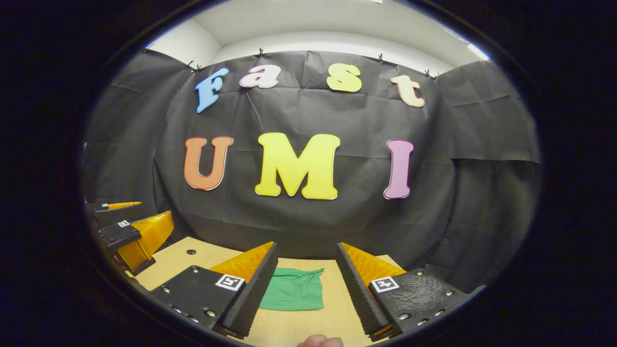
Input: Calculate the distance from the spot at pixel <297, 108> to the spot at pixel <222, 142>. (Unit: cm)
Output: 39.7
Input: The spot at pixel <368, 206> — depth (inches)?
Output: 24.5
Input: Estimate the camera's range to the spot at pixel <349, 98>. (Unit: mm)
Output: 656
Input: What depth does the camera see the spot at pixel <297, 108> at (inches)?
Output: 25.7
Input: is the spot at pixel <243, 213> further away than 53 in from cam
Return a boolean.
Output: false
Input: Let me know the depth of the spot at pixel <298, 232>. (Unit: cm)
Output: 63.0
